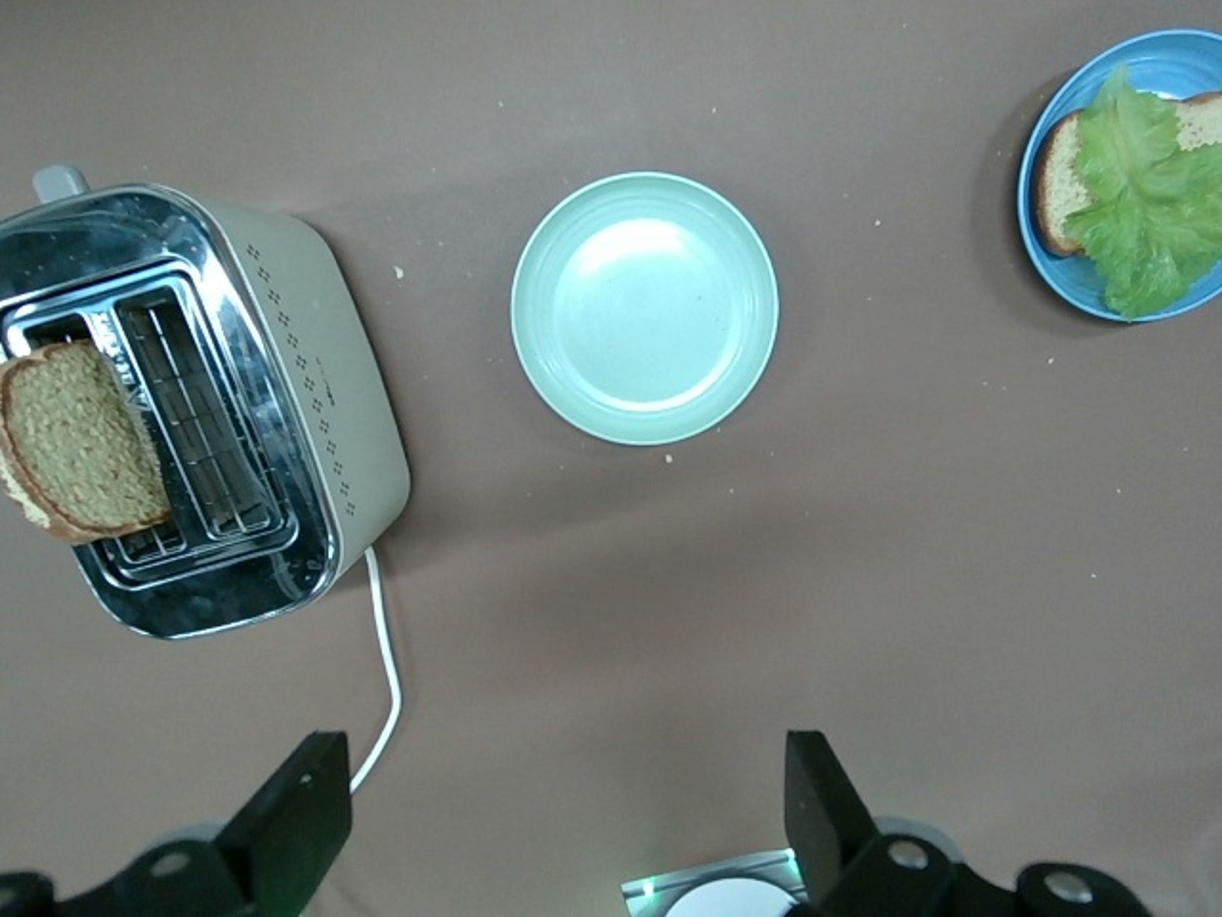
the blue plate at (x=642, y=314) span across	0.198 metres.
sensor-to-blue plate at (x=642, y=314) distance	0.567 metres.
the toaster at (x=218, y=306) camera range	0.393 metres.
